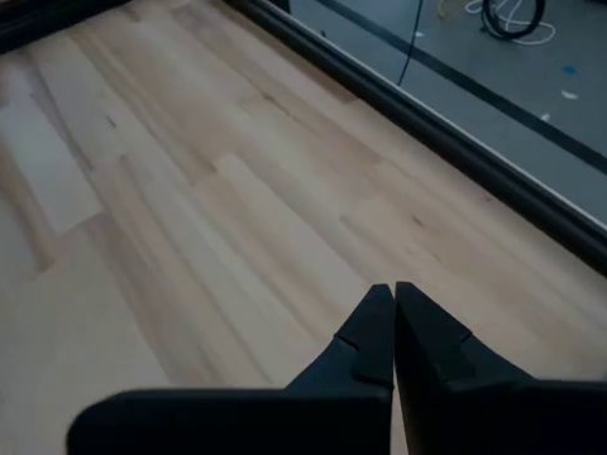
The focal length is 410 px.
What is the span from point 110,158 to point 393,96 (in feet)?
0.888

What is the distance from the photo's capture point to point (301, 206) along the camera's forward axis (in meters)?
0.343

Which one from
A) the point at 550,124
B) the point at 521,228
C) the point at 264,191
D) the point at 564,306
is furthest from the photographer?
the point at 550,124

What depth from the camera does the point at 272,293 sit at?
0.304 m

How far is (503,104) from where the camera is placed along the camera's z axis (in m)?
1.509

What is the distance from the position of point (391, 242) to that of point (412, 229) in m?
0.021

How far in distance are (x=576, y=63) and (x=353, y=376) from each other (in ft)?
6.603

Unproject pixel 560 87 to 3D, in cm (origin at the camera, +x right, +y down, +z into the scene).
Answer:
(100.6, -54.8, 152.1)

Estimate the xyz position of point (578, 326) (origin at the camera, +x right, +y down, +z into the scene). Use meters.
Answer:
(0.184, 0.067, 0.259)

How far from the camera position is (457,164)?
1.125ft

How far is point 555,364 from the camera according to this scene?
0.248 m

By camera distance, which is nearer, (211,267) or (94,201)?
(211,267)

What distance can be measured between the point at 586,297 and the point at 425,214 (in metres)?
0.128

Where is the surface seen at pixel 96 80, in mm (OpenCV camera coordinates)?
(-225, -161, 473)

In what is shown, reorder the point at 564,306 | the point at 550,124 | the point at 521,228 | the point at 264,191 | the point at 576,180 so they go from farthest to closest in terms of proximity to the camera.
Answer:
1. the point at 550,124
2. the point at 576,180
3. the point at 264,191
4. the point at 521,228
5. the point at 564,306

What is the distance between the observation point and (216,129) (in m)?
0.406

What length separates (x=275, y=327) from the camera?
28.8 cm

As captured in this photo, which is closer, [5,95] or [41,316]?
[41,316]

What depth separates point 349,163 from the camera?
1.190 ft

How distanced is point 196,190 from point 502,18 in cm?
191.1

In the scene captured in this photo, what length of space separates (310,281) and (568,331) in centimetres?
17.9

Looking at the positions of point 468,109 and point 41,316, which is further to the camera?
point 468,109

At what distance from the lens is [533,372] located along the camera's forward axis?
248mm
